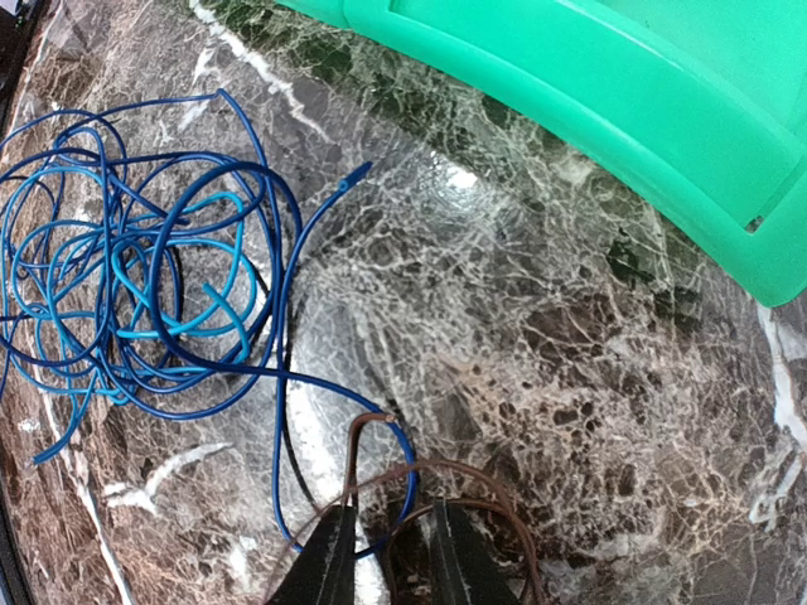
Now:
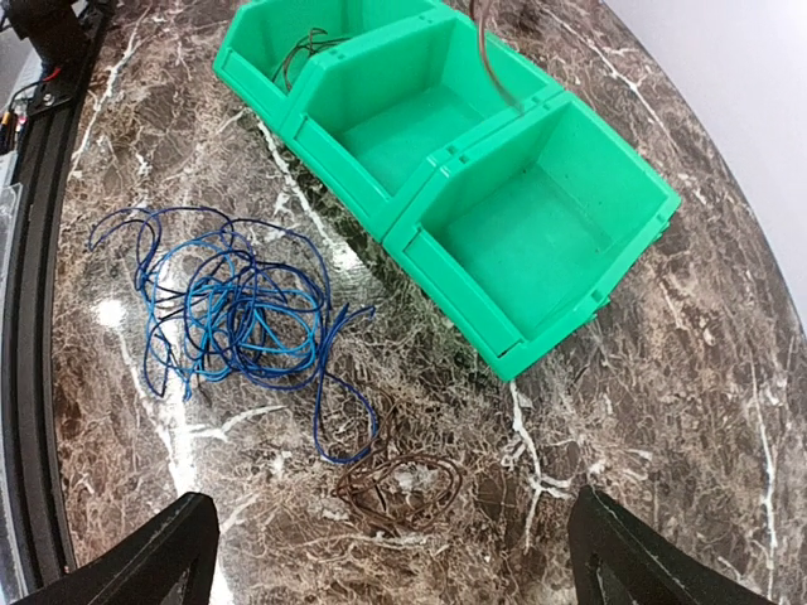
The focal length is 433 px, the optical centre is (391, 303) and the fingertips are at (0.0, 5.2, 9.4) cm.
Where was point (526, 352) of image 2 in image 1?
out of view
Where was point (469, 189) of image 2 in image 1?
out of view
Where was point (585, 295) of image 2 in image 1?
out of view
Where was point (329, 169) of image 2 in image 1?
out of view
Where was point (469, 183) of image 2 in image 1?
out of view
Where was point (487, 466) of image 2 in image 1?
[717, 534]
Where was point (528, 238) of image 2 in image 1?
out of view
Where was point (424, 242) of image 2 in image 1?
out of view
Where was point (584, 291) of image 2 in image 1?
out of view
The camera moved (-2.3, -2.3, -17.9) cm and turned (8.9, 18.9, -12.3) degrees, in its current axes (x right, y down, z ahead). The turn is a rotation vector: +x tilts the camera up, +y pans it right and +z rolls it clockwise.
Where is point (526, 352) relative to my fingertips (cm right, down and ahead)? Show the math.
In image 1: out of view, so can't triangulate
Estimated depth: about 24.2 cm
Right of the camera: about 7.8 cm
Down from the camera: about 2.8 cm
From the fingertips = (right, down, depth) - fingertips = (7.8, 2.8, 24.2) - (0.0, 5.2, 9.4) = (7.8, -2.4, 14.8) cm
If I closed now, would that point be between the fingertips? no
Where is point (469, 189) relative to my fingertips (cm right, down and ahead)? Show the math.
In image 1: out of view, so can't triangulate
Estimated depth: about 28.4 cm
Right of the camera: about 5.3 cm
Down from the camera: about -7.7 cm
From the fingertips = (right, down, depth) - fingertips = (5.3, -7.7, 28.4) - (0.0, 5.2, 9.4) = (5.3, -12.9, 19.0) cm
If I closed now, would that point be between the fingertips? no
